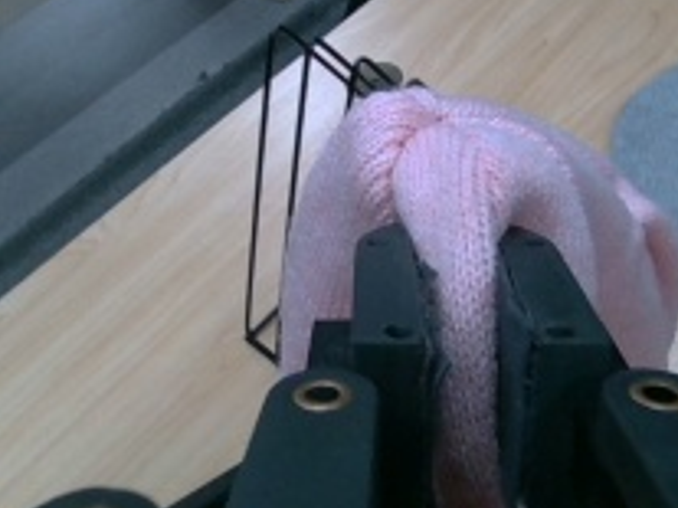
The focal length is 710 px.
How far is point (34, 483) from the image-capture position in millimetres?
433

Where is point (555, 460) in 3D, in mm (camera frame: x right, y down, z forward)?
(25, 24, 81)

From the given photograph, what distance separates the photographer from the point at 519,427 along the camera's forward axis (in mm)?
84

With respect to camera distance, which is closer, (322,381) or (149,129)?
(322,381)

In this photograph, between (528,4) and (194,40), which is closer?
(528,4)

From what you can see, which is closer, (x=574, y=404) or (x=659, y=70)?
(x=574, y=404)

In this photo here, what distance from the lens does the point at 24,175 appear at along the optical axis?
1591mm

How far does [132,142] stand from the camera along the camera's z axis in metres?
1.583

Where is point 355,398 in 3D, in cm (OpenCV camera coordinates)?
(0.2, 1.4, 7.0)

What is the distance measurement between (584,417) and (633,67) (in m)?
0.531

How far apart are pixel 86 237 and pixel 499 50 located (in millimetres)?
366

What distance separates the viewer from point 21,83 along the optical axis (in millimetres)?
1819

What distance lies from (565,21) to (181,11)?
4.895 ft

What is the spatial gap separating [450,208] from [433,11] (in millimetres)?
586

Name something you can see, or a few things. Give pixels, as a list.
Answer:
- knit (470, 158)

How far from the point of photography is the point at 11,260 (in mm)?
1435

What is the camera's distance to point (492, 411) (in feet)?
0.309

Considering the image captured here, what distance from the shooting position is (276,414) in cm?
6.8
